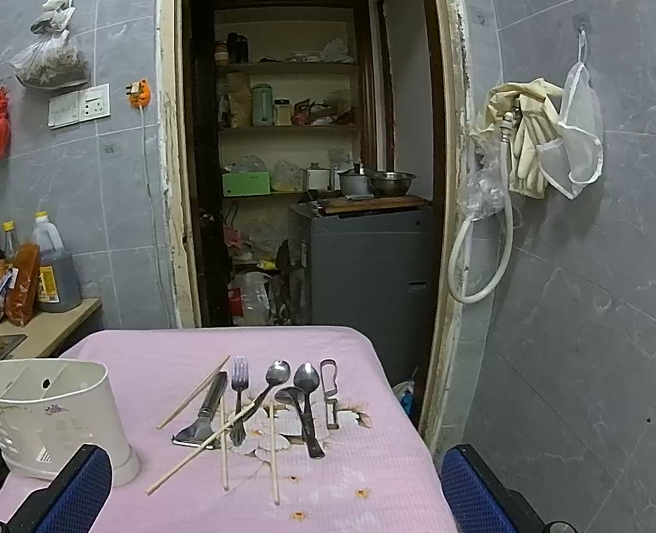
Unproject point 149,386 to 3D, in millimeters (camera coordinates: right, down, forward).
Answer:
(-260, 171, 502)

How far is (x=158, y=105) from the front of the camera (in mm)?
804

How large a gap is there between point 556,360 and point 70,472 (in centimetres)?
89.7

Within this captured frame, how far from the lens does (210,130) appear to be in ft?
5.390

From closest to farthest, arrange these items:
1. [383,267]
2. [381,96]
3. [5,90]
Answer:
[5,90] → [383,267] → [381,96]

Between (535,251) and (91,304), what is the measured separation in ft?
3.556

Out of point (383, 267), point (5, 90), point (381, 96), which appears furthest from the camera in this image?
point (381, 96)

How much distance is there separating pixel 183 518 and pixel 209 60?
5.869ft

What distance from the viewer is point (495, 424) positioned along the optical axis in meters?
0.969

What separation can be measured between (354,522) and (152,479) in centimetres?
21.7

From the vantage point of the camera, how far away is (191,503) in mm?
303

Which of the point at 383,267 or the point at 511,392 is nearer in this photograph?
the point at 511,392

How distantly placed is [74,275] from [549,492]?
126.2 cm

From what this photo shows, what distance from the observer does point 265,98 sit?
2.036 meters

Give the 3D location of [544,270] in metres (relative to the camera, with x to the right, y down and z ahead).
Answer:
(0.502, -0.011, 0.798)

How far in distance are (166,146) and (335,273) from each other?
0.719 metres

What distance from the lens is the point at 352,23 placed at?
201.3 cm

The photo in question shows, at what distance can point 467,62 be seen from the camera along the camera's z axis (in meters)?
0.874

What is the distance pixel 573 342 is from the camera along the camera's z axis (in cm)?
68.6

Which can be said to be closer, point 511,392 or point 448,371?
point 511,392

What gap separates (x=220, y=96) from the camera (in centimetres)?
194.5

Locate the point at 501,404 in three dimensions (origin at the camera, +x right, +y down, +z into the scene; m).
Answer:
(0.493, 0.354, 0.952)
